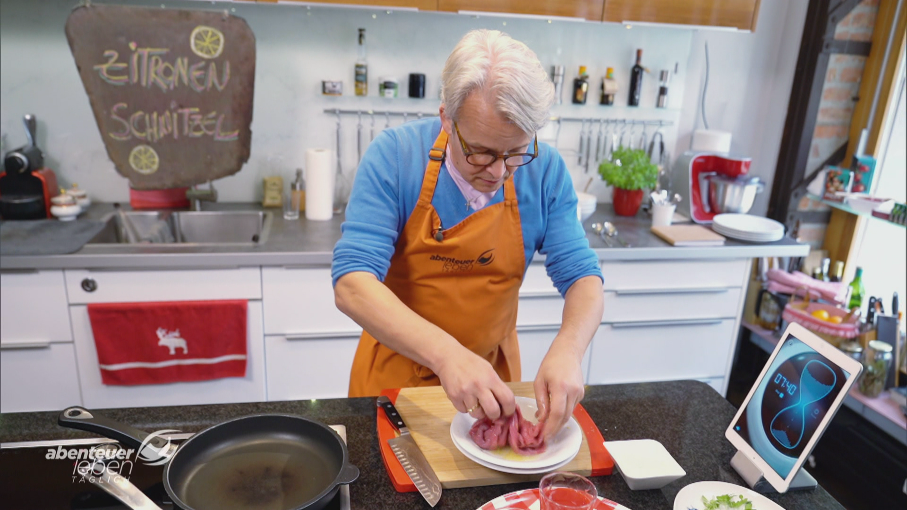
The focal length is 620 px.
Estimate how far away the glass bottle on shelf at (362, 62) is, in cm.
264.5
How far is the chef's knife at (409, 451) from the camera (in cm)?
101.7
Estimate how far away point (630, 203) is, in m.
2.840
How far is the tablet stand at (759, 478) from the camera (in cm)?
103.6
